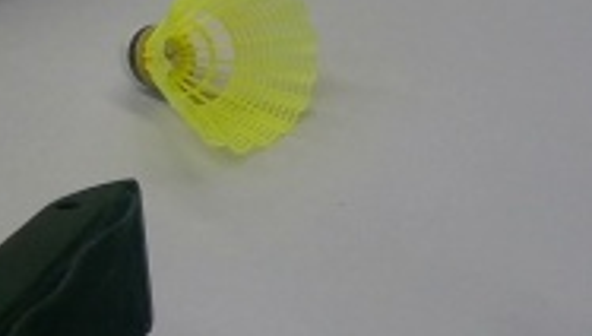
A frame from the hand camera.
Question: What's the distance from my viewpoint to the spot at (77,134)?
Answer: It's 0.277 meters away.

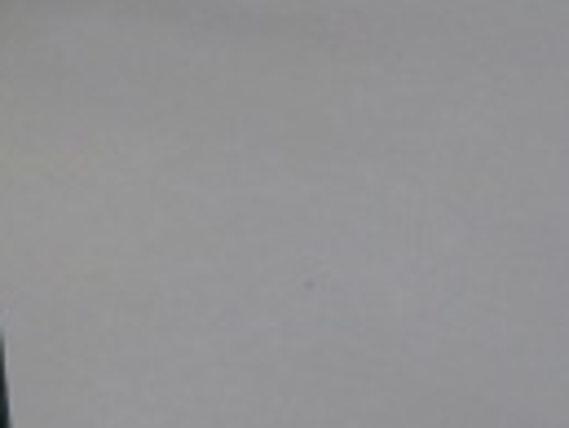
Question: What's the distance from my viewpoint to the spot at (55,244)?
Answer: It's 0.239 meters away.

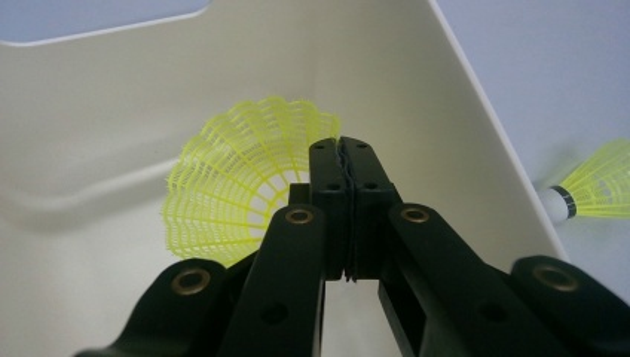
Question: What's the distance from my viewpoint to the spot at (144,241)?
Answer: It's 0.193 meters away.

